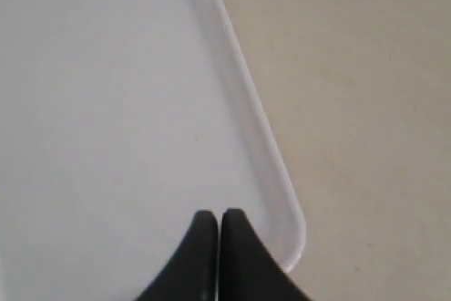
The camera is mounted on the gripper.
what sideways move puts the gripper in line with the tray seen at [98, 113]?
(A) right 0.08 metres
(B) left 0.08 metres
B
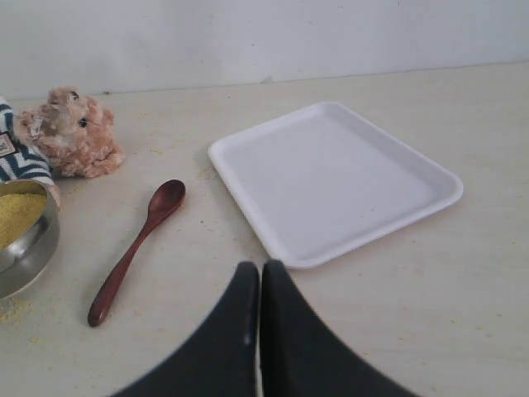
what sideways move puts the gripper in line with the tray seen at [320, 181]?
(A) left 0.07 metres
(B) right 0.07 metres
B
